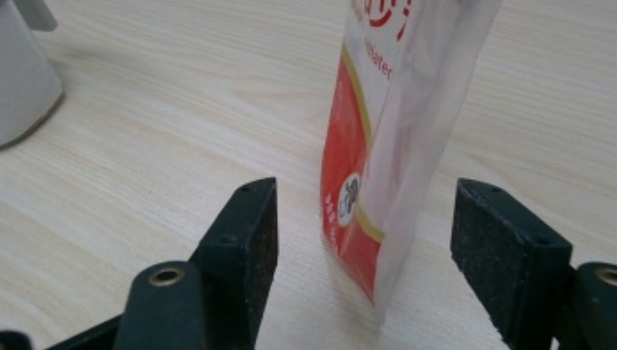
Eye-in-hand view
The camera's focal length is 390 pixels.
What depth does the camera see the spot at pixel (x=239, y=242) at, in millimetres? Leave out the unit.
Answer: 72
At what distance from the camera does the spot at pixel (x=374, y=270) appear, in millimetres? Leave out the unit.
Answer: 127
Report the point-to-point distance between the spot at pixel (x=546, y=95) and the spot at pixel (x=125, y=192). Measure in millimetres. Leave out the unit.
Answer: 275
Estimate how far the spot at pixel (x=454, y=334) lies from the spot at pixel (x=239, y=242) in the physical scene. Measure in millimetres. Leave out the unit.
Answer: 119
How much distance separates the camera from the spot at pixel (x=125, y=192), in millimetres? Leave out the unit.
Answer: 209
